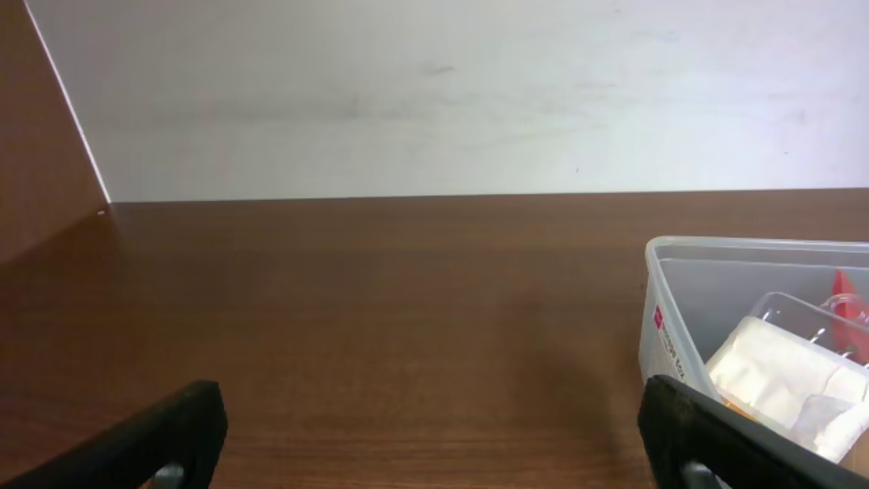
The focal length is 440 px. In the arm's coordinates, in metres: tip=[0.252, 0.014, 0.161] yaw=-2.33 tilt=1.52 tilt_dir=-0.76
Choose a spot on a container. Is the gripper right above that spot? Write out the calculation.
Container: pixel (713, 273)
Where the gripper would land: below the picture
Error right in the picture ≈ 0.184 m
Error up in the picture ≈ 0.184 m
Picture right, in the arm's axes = (cos(yaw), sin(yaw)) = (cos(-2.33), sin(-2.33)) = (-0.688, -0.725)
Picture up, in the arm's axes = (-sin(yaw), cos(yaw)) = (0.725, -0.688)
Move = error right · picture right + error up · picture up = 0.184 · (-0.688, -0.725) + 0.184 · (0.725, -0.688) = (0.007, -0.260) m
New position = tip + move = (0.252, 0.014) + (0.007, -0.260) = (0.259, -0.246) m
Distance to move = √(0.007² + (-0.260)²) = 0.260 m
Lined up (within 0.02 m)? 0.260 ≥ 0.02, so no
